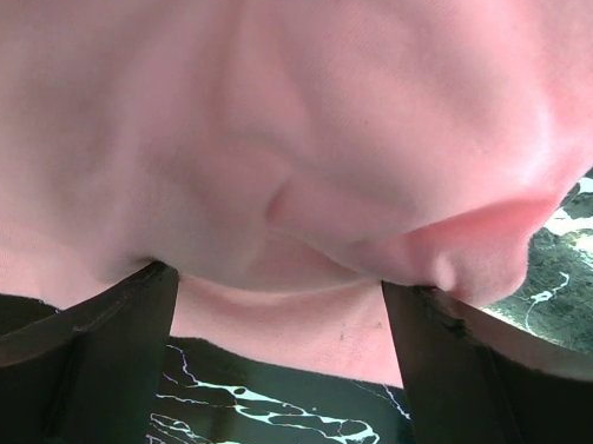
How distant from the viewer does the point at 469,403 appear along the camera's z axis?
84 mm

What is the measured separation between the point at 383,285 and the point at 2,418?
0.369ft

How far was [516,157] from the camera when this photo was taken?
10.8cm

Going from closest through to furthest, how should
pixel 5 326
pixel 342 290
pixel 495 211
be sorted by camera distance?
pixel 495 211 < pixel 342 290 < pixel 5 326

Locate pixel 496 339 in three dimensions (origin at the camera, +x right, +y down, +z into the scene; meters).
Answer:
(0.037, 0.022, 0.086)

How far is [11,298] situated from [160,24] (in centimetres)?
14.6

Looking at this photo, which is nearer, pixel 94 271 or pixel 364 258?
pixel 364 258

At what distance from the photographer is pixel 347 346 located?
0.175 meters

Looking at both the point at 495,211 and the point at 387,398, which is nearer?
the point at 495,211

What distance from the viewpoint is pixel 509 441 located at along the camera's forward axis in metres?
0.069

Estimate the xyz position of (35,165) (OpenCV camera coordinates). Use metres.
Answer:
(-0.080, -0.017, 0.138)

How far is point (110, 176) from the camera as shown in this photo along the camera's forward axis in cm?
13.3

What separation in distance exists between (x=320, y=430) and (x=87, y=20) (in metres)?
0.214

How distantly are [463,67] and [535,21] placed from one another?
18 mm

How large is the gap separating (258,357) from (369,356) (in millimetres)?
43

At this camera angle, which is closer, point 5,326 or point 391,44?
point 391,44

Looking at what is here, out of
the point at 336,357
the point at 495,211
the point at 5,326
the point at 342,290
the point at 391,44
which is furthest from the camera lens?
the point at 5,326

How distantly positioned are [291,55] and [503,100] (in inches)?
1.87

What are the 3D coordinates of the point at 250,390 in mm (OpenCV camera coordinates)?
(-22, 81, 220)

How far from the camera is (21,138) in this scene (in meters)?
0.132

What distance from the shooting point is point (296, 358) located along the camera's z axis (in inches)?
7.07

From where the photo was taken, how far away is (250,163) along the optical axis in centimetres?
12.0

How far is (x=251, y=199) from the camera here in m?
0.125
